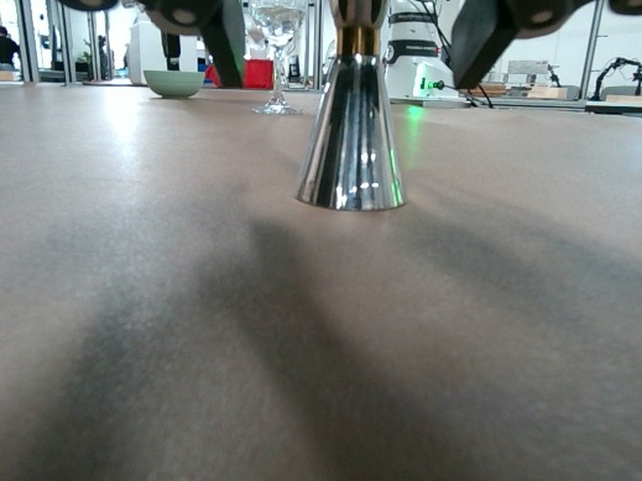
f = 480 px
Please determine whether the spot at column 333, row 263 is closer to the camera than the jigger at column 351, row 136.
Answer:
yes
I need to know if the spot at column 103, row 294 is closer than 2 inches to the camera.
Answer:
no
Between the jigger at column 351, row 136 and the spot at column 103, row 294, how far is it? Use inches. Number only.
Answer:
3.9
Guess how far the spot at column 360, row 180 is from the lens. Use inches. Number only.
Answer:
6.2
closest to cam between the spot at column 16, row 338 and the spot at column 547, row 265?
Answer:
spot at column 16, row 338
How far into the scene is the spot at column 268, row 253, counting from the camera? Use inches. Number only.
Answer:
4.4
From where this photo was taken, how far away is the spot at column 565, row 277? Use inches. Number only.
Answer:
4.1
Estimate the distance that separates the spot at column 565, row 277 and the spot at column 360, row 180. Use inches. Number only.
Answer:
2.9
